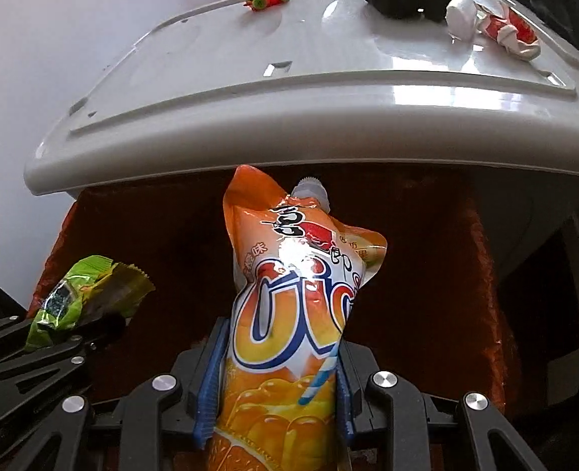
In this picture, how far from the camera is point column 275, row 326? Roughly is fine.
The depth is 90 millimetres.
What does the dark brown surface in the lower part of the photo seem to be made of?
Wood
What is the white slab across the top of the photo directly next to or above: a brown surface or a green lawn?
A brown surface
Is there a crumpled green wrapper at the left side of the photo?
Yes, a crumpled green wrapper is at the left side.
